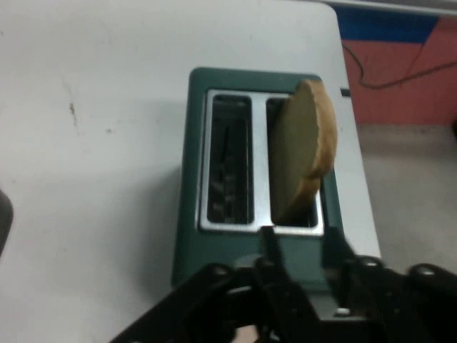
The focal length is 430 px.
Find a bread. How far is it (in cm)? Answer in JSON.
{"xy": [304, 151], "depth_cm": 32.5}
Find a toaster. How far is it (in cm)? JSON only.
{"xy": [187, 178], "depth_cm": 33.5}
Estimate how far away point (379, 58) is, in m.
1.10
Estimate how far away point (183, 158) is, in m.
0.35
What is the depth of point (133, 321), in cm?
42.2
